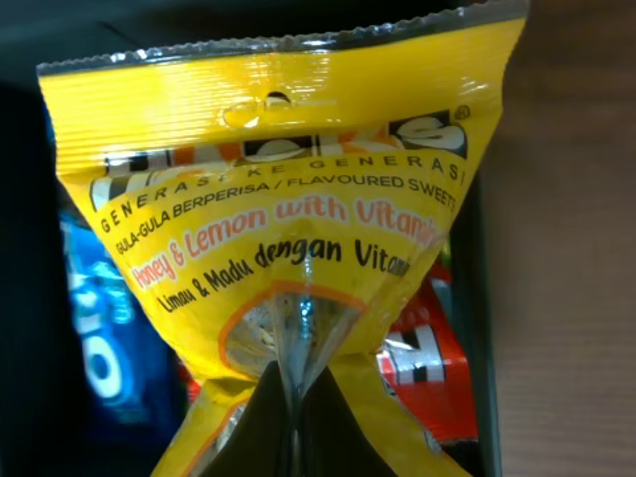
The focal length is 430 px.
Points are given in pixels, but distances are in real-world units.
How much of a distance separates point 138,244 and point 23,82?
0.14m

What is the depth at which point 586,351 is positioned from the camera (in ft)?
0.67

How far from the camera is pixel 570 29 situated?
0.19m

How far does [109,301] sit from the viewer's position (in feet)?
0.64

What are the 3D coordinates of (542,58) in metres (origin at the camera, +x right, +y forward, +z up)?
(0.100, 0.196, 0.080)

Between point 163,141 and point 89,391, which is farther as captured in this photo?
point 89,391

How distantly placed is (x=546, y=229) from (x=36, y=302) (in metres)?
0.24

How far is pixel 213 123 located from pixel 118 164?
28mm

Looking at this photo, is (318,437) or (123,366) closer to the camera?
(318,437)

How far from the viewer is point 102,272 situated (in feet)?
0.63

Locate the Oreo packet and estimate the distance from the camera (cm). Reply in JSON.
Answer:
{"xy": [97, 330], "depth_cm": 19.5}

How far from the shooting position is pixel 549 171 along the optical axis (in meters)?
0.20

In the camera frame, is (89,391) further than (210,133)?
Yes

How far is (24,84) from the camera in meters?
0.18

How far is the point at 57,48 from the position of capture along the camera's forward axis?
0.16m

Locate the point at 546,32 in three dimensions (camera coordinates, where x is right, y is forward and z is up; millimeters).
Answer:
(101, 195, 91)

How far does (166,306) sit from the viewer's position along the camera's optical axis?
0.333 ft

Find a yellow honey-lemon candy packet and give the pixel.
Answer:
(282, 252)

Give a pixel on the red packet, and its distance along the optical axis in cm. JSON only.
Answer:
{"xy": [433, 358], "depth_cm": 16.7}

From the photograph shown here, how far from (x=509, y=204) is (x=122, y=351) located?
0.630 feet
